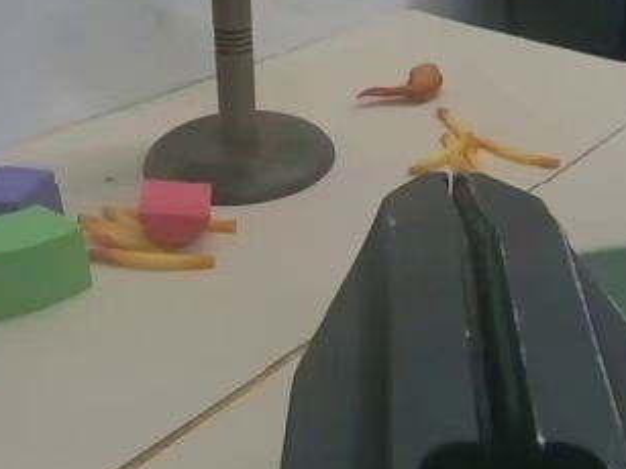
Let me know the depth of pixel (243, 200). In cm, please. 53.9 centimeters, roughly.
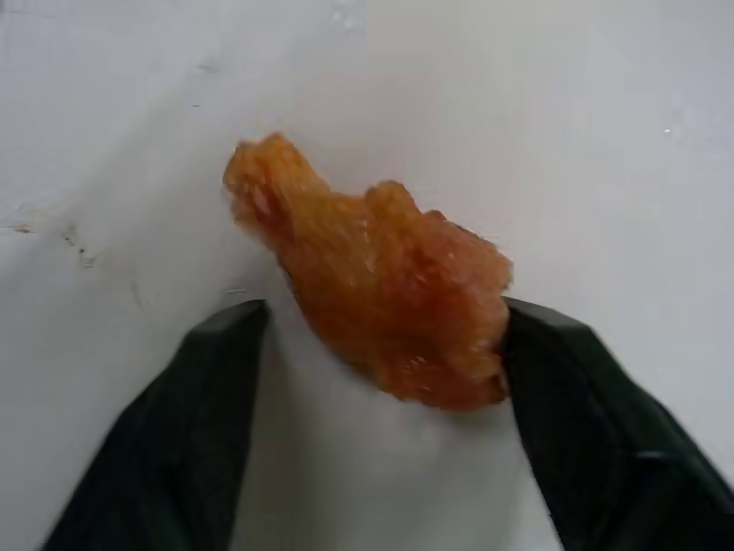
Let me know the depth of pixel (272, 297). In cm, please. 10.4 centimeters, roughly.
